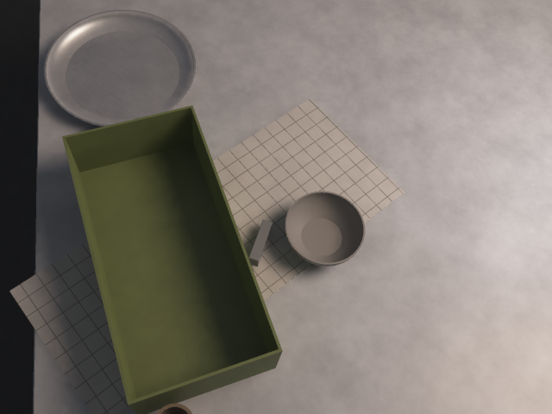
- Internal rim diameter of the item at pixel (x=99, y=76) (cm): 24.4 cm
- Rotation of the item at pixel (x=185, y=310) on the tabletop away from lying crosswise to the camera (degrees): 70°
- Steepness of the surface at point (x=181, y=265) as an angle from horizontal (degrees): 0°
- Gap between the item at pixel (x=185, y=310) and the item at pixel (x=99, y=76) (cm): 4.3 cm
